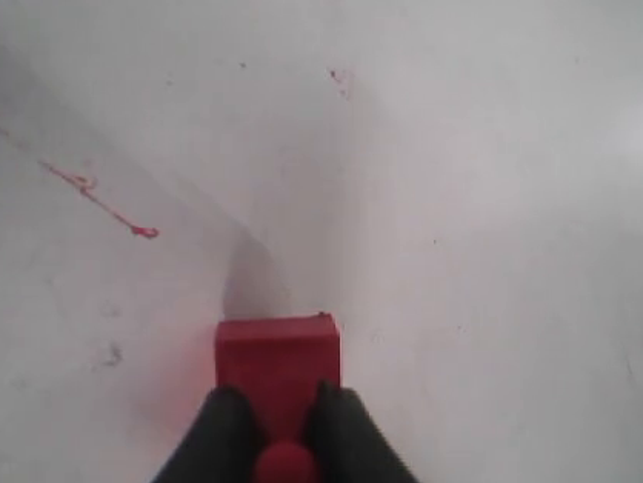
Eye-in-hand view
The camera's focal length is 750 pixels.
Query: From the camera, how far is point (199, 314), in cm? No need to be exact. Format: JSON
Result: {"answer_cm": 14}
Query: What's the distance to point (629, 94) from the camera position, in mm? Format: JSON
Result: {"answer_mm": 289}
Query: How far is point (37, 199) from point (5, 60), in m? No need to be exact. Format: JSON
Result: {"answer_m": 0.02}
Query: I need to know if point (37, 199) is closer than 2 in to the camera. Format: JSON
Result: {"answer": false}
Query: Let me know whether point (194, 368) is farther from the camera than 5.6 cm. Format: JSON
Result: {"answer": true}
